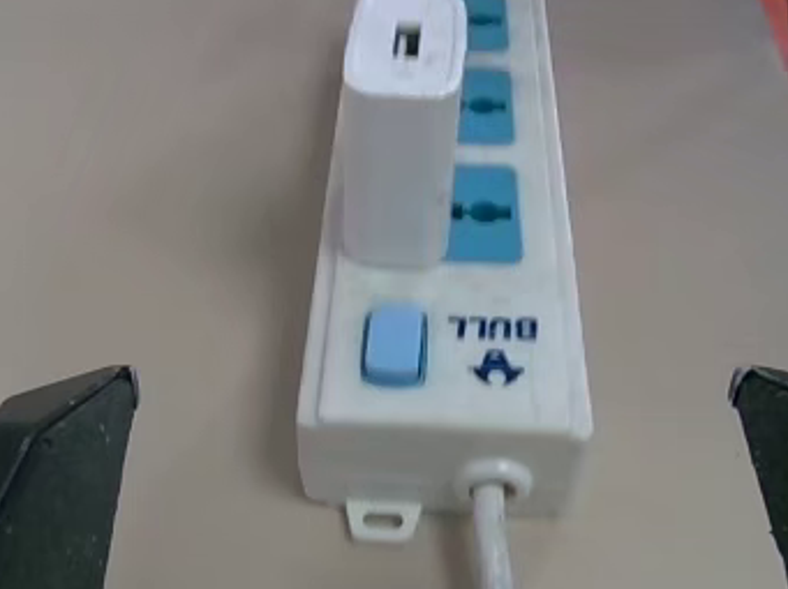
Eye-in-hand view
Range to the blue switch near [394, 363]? 6.9 inches
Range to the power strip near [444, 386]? 6.9 inches
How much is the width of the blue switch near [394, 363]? 0.5 inches
